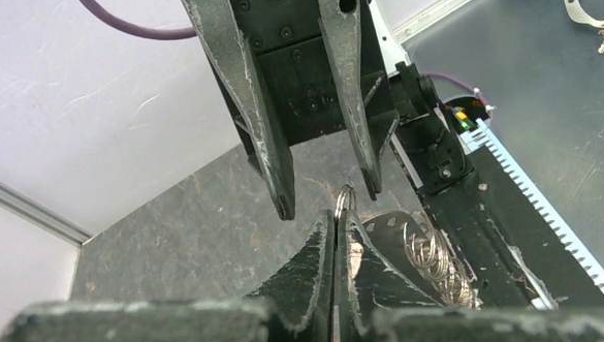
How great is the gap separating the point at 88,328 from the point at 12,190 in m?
1.077

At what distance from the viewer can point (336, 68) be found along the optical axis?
178 millimetres

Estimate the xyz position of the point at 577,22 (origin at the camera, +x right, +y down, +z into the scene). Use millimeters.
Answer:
(414, -223, 627)

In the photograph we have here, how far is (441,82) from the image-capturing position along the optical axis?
2.341 ft

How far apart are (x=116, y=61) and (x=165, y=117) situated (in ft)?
0.457

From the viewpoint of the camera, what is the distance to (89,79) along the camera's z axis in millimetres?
827

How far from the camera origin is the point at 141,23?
777 millimetres

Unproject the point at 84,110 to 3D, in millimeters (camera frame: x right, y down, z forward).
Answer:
(-402, -114, 864)

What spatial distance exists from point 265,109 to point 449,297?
403 mm

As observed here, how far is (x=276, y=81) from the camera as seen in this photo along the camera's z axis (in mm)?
222

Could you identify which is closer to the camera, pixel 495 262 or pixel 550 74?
pixel 495 262

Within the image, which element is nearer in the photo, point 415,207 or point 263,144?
point 263,144

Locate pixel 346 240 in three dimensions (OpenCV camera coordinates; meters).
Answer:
(0.012, 0.018, 0.117)

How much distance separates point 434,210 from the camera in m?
0.580

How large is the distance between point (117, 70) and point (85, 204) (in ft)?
1.117

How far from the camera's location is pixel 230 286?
2.310 feet

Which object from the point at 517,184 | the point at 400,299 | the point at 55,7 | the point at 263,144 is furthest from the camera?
the point at 55,7

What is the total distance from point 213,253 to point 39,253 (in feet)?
1.407

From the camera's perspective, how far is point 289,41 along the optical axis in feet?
0.701

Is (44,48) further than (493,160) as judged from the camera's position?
Yes

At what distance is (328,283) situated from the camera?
9.0cm

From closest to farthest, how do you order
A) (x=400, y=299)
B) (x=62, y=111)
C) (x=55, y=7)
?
(x=400, y=299) → (x=55, y=7) → (x=62, y=111)

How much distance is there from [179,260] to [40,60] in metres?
0.413
